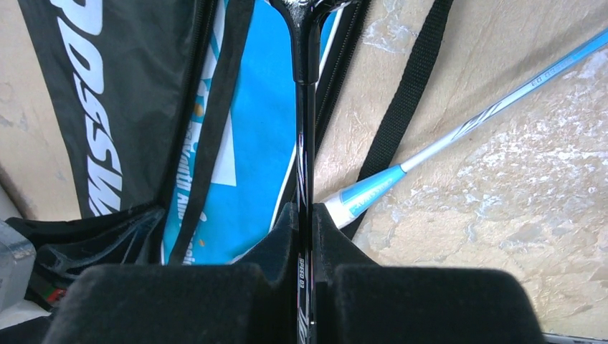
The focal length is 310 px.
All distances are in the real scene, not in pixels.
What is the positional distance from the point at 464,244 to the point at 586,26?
0.153 metres

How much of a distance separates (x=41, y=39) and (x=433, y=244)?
0.373m

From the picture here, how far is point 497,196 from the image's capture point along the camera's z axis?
8.43 inches

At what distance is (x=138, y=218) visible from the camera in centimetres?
27.3

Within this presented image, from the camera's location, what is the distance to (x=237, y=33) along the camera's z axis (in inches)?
8.45

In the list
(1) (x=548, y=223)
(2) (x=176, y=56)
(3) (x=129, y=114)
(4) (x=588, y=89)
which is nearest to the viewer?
(4) (x=588, y=89)

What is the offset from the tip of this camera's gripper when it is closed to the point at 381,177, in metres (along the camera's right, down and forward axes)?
(0.050, -0.015, 0.063)

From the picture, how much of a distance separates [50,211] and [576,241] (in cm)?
58.6

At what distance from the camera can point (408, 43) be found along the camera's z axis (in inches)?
7.59

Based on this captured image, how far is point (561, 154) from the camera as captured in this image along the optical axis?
190 mm

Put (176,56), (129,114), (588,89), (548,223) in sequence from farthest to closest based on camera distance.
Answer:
(129,114) > (176,56) > (548,223) > (588,89)

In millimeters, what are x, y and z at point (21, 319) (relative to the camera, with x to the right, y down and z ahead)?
(-180, 89, 193)

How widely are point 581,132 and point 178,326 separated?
234 millimetres

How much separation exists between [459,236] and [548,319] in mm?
98

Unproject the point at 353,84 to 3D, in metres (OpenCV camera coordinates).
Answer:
(0.030, -0.064, 0.215)

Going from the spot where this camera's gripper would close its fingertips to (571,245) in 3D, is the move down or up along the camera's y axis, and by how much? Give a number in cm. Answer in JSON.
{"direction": "down", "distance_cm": 3.2}

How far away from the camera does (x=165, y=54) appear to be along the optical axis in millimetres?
236

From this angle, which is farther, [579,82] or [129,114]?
[129,114]

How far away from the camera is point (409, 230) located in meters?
0.249

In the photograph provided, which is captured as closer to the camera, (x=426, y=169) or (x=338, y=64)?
(x=338, y=64)

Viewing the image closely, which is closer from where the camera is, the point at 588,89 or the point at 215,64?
the point at 588,89

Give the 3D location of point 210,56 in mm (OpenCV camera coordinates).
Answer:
(-74, -90, 230)

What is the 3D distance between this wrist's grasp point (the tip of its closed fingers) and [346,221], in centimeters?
8.8

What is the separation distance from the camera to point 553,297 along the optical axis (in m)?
0.232

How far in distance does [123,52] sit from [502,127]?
0.277 meters

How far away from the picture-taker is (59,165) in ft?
1.230

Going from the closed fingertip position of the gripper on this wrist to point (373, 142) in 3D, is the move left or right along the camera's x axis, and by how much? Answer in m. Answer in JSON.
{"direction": "right", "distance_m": 0.048}
